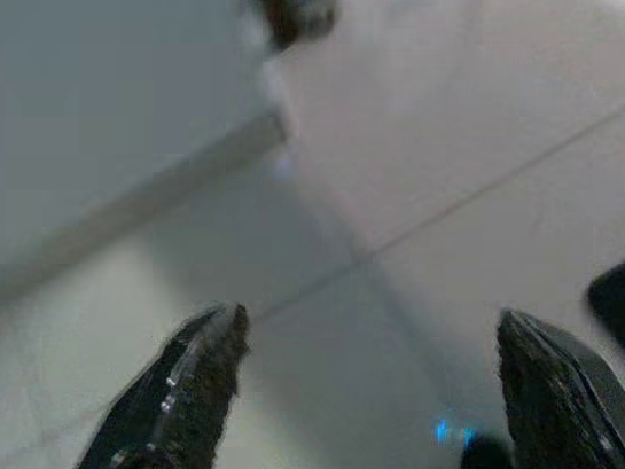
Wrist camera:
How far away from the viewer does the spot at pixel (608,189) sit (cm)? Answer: 78.1 cm
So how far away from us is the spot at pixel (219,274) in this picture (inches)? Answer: 31.9 in
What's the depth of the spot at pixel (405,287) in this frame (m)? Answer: 0.766 m
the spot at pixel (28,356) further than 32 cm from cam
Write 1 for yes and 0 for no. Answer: 1
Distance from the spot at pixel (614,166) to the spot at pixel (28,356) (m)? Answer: 1.064 m
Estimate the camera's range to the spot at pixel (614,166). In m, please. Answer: 0.793 m
